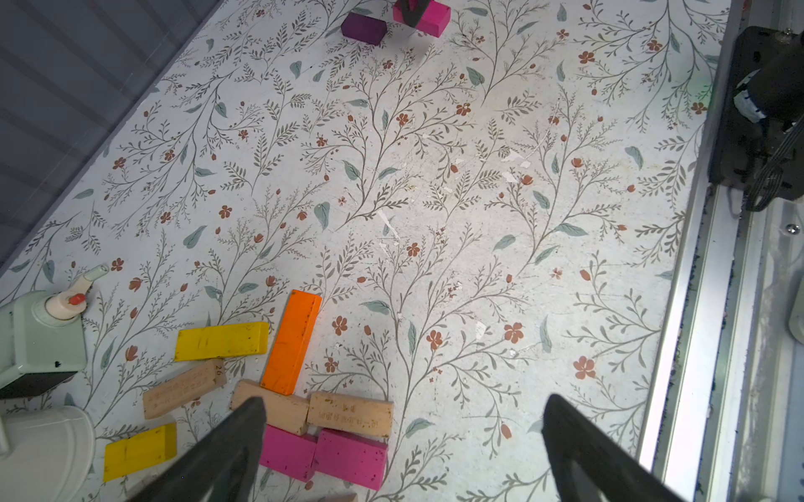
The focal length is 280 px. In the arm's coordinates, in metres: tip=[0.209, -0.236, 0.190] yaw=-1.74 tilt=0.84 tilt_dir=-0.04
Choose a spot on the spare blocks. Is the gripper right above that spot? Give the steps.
Spare blocks: pixel (289, 344)
Going straight down, the gripper lands at: (428, 379)
Offset right in the image ≈ -0.131 m
Offset up in the image ≈ 0.029 m
Image right, in the arm's axes = (cos(yaw), sin(yaw)) = (cos(-1.74), sin(-1.74)) = (-0.168, -0.986)
Image up, in the arm's axes = (-sin(yaw), cos(yaw)) = (0.986, -0.168)
Move = offset right × image right + offset up × image up = -0.131 × (-0.168, -0.986) + 0.029 × (0.986, -0.168) = (0.051, 0.124) m
Goal = tip + move = (0.209, -0.236) + (0.051, 0.124) = (0.260, -0.112) m
Distance to move = √(0.051² + 0.124²) = 0.134 m
Lined up (within 0.02 m)? 0.134 ≥ 0.02, so no
